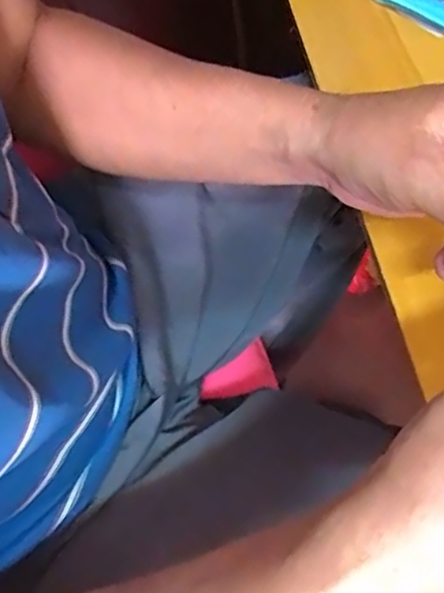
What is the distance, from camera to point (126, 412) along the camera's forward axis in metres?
0.39

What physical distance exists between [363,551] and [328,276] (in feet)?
1.46

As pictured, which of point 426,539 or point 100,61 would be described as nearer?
point 426,539

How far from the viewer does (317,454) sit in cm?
41.2

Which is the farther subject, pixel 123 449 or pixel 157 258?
pixel 157 258

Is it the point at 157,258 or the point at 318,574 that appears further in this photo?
the point at 157,258

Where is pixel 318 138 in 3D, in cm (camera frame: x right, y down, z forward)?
(4.8, -7.9, 30.0)

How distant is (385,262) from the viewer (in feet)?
1.20

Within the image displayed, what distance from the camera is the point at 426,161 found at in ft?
0.86

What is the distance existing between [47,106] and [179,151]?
0.309 feet

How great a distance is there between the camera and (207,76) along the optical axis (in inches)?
13.27

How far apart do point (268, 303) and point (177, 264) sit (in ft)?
0.27

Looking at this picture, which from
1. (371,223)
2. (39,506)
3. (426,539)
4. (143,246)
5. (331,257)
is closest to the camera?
(426,539)

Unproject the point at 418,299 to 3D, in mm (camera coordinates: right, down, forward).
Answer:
(113, 1, 348)

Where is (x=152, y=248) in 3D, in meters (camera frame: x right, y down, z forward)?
(-0.052, -0.038, 0.478)

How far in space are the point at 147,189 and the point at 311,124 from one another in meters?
0.21

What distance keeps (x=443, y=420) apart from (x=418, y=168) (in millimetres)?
118

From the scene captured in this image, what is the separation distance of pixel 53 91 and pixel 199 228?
0.15 m

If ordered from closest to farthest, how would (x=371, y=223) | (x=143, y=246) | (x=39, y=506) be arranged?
(x=39, y=506)
(x=371, y=223)
(x=143, y=246)

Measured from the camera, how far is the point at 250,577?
20.8 cm

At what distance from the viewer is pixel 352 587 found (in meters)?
0.19

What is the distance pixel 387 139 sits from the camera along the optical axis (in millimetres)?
270

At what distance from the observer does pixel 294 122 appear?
308 mm
